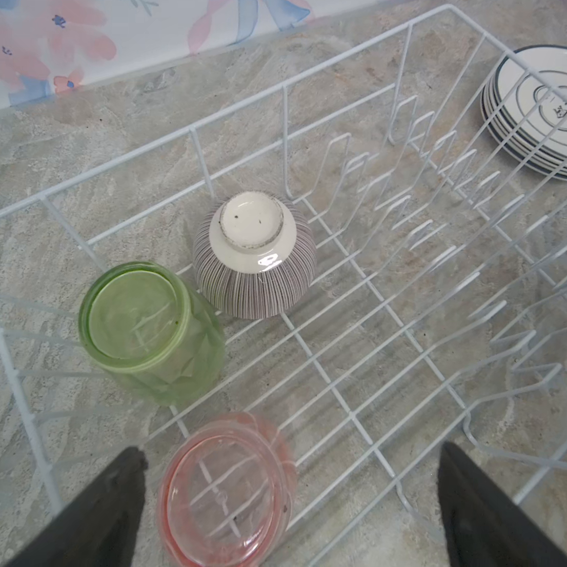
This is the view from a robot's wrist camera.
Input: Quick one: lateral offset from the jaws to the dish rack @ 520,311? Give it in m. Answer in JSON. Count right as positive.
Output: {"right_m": 0.232}
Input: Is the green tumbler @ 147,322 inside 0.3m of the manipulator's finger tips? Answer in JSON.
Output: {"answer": true}
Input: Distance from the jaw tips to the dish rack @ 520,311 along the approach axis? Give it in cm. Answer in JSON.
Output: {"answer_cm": 21.7}
